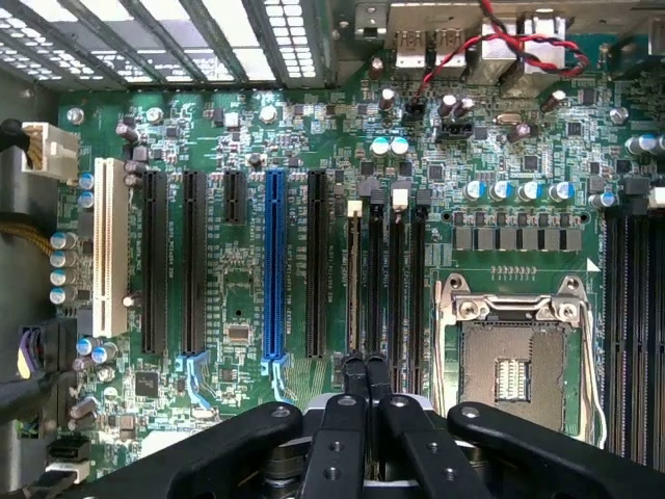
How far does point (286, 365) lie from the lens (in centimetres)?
20.3

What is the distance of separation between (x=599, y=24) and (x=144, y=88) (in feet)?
0.703

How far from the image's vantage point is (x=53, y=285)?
0.210 m

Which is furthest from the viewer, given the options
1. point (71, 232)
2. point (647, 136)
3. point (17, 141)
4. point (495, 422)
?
point (71, 232)

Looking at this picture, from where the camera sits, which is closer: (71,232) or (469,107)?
(469,107)

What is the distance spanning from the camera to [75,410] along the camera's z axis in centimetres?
19.6

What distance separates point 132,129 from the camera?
0.206 m

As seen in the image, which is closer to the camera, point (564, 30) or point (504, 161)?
point (564, 30)

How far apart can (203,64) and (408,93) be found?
9.7 cm

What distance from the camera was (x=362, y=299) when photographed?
0.200 metres

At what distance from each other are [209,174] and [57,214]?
0.270ft

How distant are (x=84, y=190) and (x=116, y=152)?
0.025 m

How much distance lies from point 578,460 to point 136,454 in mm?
205

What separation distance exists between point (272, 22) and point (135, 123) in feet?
0.337

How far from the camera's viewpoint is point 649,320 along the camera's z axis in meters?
0.194

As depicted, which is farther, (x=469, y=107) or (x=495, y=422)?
(x=469, y=107)

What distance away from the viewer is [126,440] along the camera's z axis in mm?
207

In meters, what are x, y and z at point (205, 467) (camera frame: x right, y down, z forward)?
(-0.025, 0.043, 0.081)

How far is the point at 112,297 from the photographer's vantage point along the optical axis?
0.193 metres

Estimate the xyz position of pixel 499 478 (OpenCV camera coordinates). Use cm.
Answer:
(4.0, 5.3, 9.6)

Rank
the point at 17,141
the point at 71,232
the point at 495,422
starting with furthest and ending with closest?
the point at 71,232
the point at 17,141
the point at 495,422

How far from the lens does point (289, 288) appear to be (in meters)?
0.203

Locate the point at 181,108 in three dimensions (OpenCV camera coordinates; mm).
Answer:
(-76, -74, 206)
